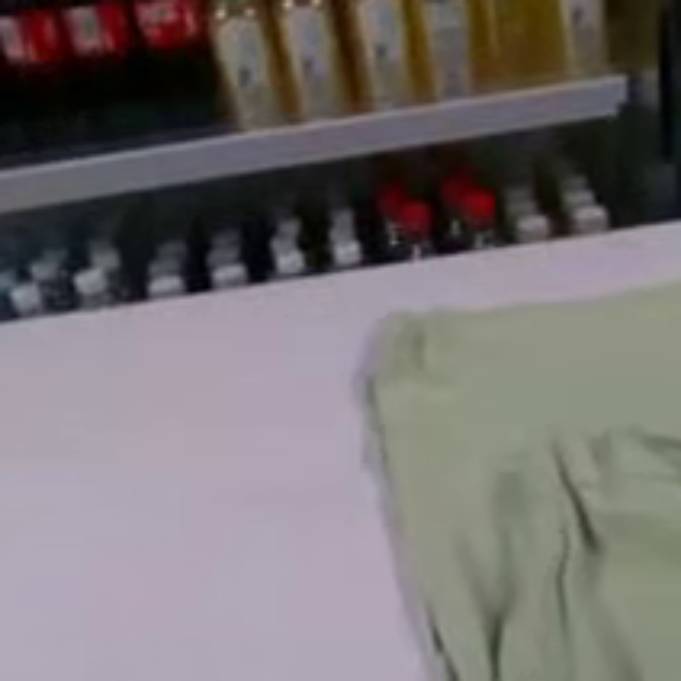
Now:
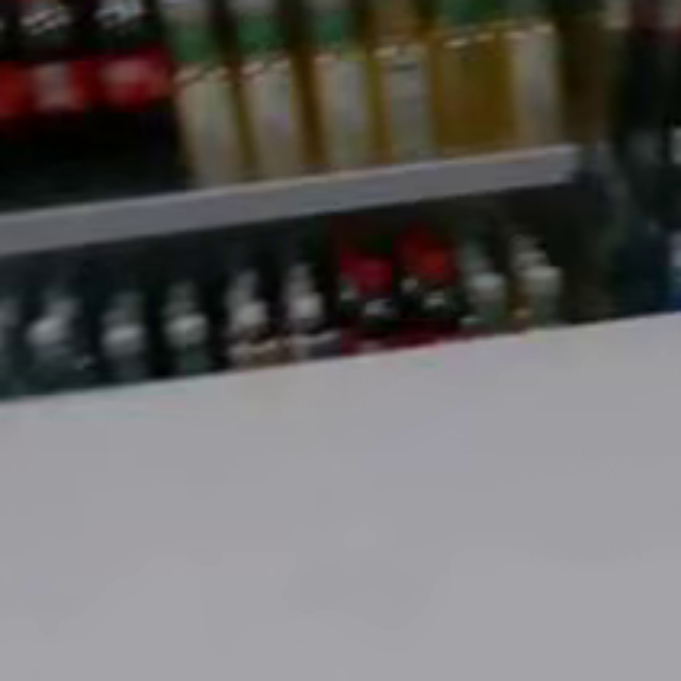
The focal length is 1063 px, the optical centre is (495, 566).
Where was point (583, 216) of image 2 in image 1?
[633, 154]
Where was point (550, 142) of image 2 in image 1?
[598, 74]
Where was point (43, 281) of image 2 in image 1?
[89, 233]
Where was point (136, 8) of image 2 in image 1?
out of view
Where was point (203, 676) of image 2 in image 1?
[131, 591]
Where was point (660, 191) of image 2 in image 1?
out of view
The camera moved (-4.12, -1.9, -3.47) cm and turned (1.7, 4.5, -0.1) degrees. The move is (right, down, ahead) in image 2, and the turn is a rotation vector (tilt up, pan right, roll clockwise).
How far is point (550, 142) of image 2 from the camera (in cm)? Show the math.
In image 1: (598, 74)
Lens distortion: small
Without the rotation = (598, 74) rotated by (-1.7, -4.5, 0.1) degrees = (514, 114)
Shift in x = 514 - 550 = -36 px
Pixels from centre = 514 - 495 = 19 px
Depth = (focal length × move right - pixels from centre × move ahead) / shift = (1063 × (-4.12) - 19 × (-3.47)) / (-36) = (-4379.56 - (-65.93)) / (-36) = -4313.63 / (-36) = 119.8 cm
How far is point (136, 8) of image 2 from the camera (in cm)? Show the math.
In image 1: out of view, so can't triangulate
Depth by eye ≈ 107.7 cm
